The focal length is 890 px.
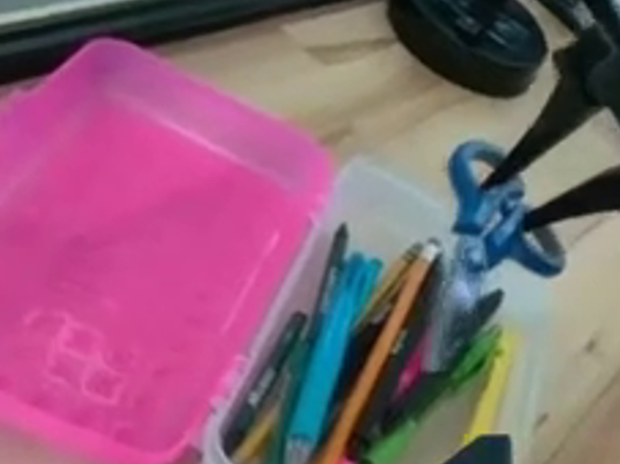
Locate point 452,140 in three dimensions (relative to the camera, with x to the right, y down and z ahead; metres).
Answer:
(0.097, -0.062, 0.606)

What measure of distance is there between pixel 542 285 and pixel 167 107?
235 millimetres

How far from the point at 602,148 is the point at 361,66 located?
0.20m

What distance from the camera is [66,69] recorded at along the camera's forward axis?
0.47m

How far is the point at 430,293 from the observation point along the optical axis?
0.46 meters

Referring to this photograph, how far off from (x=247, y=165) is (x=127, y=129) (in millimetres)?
61

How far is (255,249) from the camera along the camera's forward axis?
1.537ft

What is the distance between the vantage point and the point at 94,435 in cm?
35.6

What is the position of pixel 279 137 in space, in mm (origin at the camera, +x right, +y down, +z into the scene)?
(-13, -49, 499)

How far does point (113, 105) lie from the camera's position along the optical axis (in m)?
0.50

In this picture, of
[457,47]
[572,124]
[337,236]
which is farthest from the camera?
[457,47]

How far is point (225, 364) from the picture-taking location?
1.354 feet

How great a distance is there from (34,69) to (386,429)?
10.26 inches

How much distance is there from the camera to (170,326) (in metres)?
0.42

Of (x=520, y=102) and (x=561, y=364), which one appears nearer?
(x=561, y=364)

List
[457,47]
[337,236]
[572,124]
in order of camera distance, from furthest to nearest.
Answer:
[457,47], [337,236], [572,124]

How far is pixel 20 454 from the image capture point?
363mm

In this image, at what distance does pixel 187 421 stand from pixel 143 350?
0.04 meters

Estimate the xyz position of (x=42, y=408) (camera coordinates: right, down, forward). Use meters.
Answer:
(-0.100, 0.069, 0.370)

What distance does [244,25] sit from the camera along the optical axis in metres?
0.61

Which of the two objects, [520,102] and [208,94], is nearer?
[208,94]

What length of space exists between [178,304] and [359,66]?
26.0cm

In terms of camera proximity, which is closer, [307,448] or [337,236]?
[307,448]
